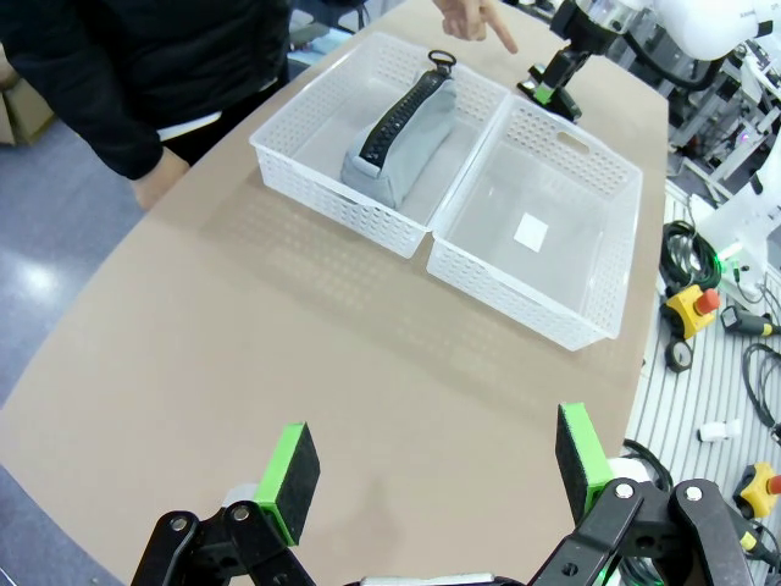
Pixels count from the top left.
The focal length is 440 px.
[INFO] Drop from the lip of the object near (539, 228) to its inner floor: 72 millimetres
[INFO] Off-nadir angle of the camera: 28°
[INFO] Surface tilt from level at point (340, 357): 0°
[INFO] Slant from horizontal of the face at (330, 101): 82°
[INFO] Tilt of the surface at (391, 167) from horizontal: 68°
